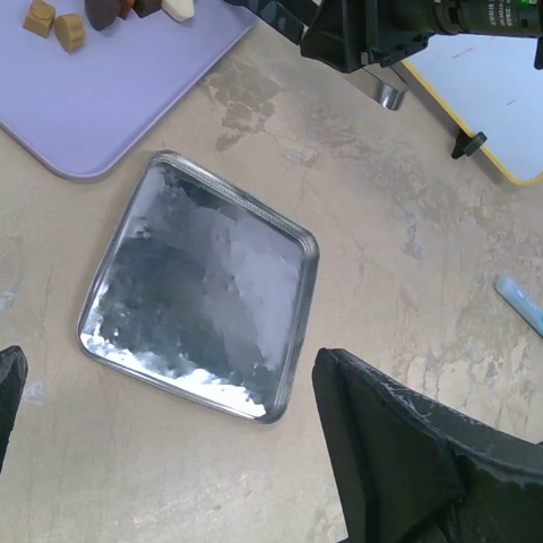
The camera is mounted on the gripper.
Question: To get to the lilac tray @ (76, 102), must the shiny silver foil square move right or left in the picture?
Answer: Left.

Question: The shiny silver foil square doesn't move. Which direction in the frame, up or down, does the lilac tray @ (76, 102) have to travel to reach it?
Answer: Down.

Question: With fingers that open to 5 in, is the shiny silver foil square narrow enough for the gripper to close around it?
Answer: No.

